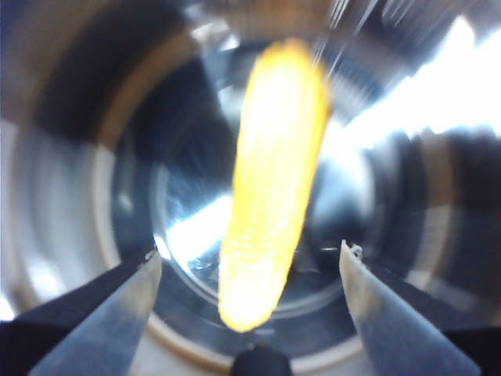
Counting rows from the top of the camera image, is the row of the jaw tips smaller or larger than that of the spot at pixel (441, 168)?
Larger.
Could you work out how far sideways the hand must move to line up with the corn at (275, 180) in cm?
Right: 0.9 cm.
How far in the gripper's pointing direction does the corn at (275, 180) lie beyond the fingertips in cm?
Around 3.8 cm.
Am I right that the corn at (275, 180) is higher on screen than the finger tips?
Yes.
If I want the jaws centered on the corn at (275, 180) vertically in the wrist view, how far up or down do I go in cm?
Up: 1.6 cm.
